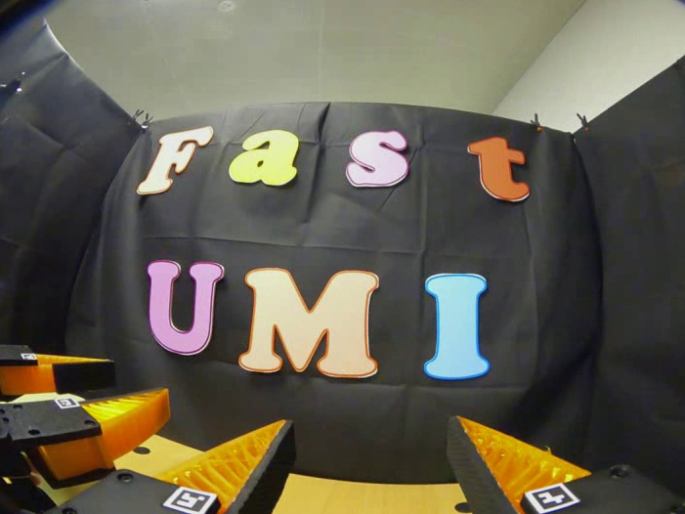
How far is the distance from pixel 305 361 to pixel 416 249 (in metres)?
0.406

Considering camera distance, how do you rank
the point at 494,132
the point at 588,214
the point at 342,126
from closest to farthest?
the point at 588,214, the point at 494,132, the point at 342,126

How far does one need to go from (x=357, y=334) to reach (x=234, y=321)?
31.3 centimetres

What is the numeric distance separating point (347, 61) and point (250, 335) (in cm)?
244.9

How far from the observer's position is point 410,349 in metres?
0.678

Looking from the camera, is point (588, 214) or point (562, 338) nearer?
point (562, 338)

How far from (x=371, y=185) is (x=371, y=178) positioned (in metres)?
0.030

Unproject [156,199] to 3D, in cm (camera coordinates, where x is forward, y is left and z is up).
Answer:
(100.4, 66.1, 25.6)

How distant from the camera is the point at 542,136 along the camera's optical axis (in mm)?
846

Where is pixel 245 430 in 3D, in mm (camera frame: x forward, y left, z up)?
(658, 250, -469)

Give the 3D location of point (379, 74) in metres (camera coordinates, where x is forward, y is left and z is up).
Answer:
(2.243, -0.260, 1.714)

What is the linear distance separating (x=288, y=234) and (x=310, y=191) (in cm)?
17.4

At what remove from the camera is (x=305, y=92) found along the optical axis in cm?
251.2

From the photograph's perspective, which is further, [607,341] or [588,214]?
[588,214]

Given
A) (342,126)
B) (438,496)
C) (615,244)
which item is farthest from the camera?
(342,126)

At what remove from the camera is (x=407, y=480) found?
1.879ft

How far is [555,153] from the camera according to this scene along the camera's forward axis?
0.796m

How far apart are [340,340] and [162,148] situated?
3.929 feet

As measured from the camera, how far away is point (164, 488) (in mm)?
58

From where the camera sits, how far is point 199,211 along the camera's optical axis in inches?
37.12

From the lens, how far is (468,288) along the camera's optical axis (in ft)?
2.335

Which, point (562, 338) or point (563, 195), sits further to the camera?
point (563, 195)

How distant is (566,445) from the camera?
525mm
